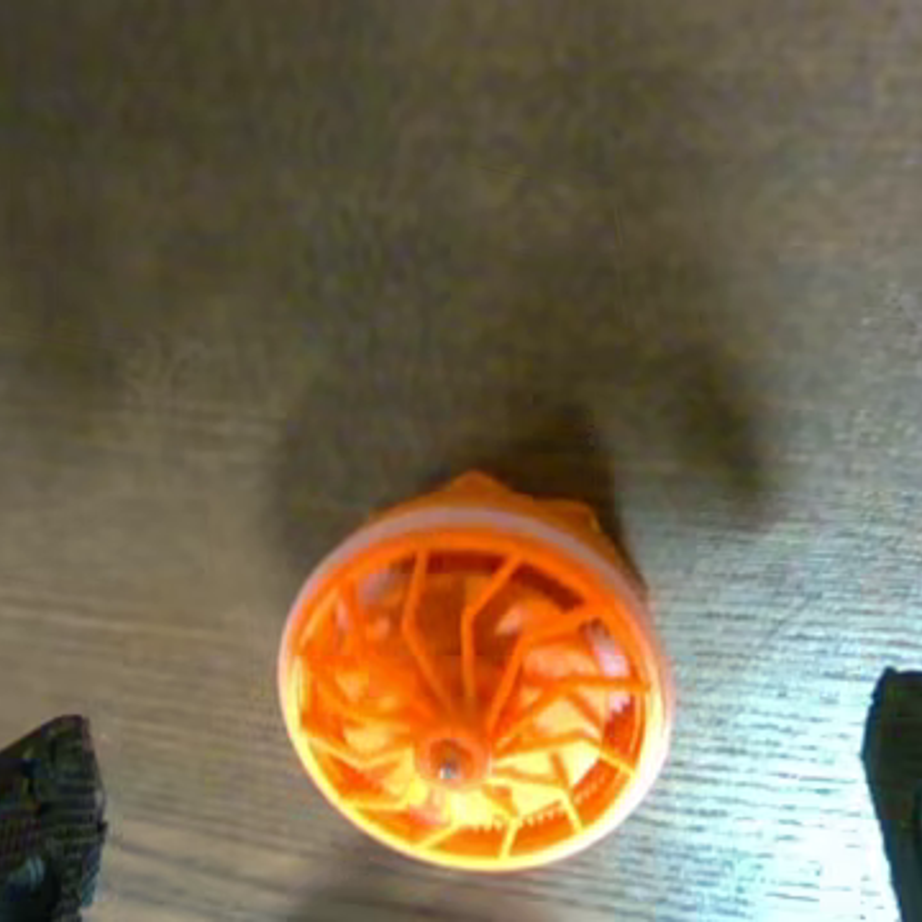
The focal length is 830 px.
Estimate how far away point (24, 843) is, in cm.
8.1
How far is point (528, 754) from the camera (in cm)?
10.3
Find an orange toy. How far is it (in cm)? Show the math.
Location: (477, 677)
Endpoints: (395, 511), (556, 860)
Span in the image = √((556 − 395)² + (860 − 511)²) = 384 px
Real span ≈ 5.1 cm
Depth = focal length × real span / span in the image = 830 × 5.1 / 384 = 11.0 cm
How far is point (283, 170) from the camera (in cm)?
11.9
